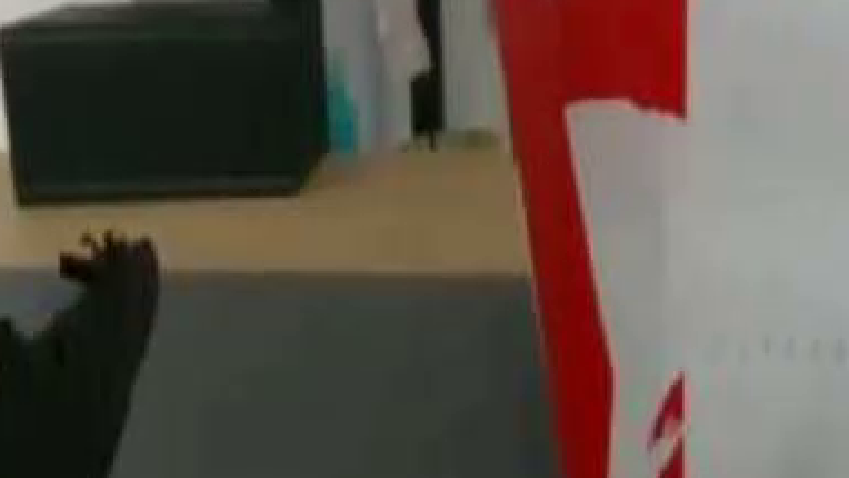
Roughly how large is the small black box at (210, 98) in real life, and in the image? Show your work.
Real size ≈ 21.2 cm
Edge pixels: (5, 106), (322, 94)
Size in the image = √((322 − 5)² + (106 − 94)²) = 317 px
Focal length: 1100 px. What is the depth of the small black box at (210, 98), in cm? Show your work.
Distance = focal length × real size / size in the image = 1100 × 21.2 / 317 = 73.6 cm
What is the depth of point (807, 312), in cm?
21.9
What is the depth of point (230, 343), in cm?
52.7
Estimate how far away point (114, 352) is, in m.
0.111
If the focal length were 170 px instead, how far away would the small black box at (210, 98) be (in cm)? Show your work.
Distance = focal length × real size / size in the image = 170 × 21.2 / 317 = 11.4 cm
